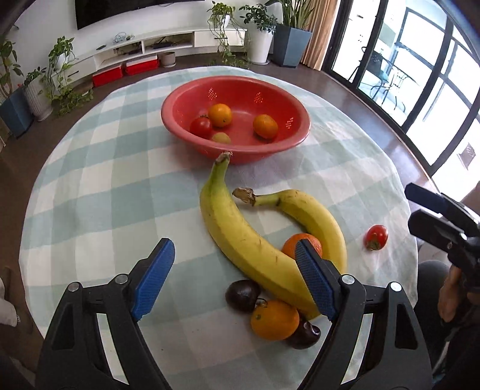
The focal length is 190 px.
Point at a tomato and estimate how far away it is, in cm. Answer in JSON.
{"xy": [200, 127], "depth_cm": 23.9}
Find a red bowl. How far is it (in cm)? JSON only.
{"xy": [255, 151], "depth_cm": 17.1}
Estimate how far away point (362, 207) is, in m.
0.218
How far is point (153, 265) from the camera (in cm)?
8.2
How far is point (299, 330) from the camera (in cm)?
11.9
